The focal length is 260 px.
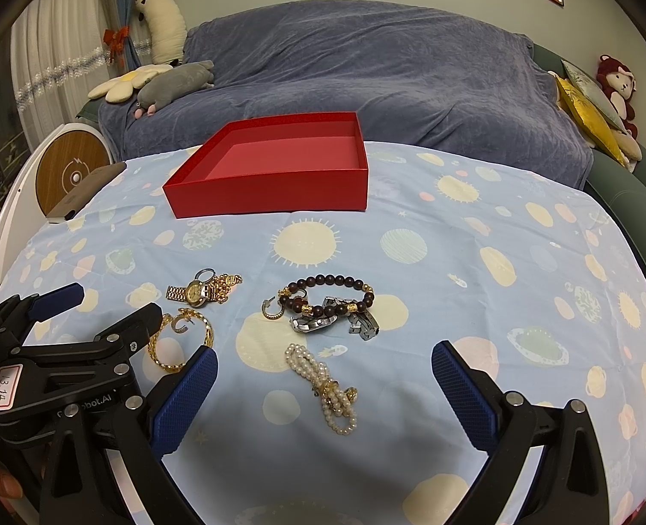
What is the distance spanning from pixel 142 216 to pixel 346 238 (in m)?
0.29

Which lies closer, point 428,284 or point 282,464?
point 282,464

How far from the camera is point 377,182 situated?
32.4 centimetres

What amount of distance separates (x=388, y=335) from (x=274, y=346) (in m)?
0.08

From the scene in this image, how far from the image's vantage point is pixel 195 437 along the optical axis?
0.428 ft

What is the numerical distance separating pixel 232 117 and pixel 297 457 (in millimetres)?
992

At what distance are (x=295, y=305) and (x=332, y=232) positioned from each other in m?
0.10

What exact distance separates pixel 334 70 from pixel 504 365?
1214mm

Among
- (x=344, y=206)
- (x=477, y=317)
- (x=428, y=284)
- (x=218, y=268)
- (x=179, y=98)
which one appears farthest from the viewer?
(x=179, y=98)

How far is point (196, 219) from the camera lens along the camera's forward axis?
29.2 centimetres

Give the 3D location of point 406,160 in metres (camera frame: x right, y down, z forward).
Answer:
(0.130, -0.159, 0.374)

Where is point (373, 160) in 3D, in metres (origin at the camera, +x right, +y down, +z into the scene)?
(0.076, -0.153, 0.370)

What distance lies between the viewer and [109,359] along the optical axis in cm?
8.0

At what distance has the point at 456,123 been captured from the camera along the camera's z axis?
0.69 meters

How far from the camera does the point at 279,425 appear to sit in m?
0.14

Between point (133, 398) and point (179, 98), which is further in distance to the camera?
point (179, 98)

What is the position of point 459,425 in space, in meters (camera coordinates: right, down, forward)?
(0.089, 0.105, 0.130)

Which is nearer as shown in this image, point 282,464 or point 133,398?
point 133,398

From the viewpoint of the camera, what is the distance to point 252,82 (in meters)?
1.01

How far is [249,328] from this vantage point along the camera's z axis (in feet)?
0.62

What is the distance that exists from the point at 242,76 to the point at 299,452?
1438 mm

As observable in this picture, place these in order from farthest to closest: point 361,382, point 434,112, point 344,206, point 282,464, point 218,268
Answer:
point 434,112, point 344,206, point 218,268, point 361,382, point 282,464

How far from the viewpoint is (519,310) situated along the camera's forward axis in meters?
0.19
